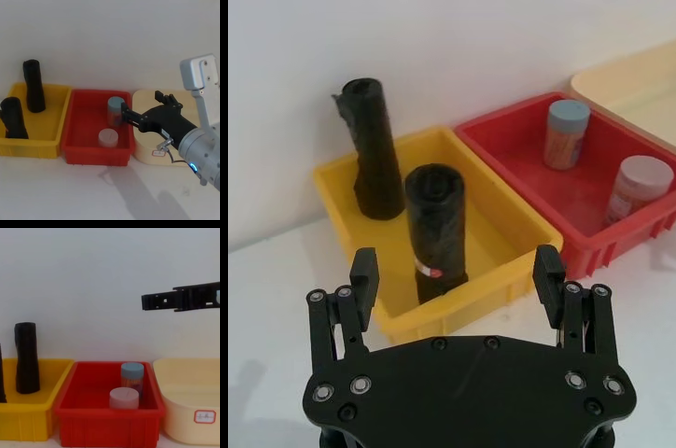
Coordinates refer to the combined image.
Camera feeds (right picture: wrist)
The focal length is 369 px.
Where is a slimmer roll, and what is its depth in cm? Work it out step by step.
Location: (373, 154)
Endpoints: (354, 79), (387, 219)
Span in the image = sqrt((387 - 354)**2 + (219 - 79)**2) = 144 px
Actual span ~ 17.0 cm
Depth = focal length * actual span / span in the image = 369 * 17.0 / 144 = 43.6 cm
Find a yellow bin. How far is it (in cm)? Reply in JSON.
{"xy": [497, 225], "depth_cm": 43.0}
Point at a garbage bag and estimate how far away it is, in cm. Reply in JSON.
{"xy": [437, 234], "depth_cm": 25.3}
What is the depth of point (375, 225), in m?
0.462
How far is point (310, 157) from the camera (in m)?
0.419
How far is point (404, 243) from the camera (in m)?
0.439
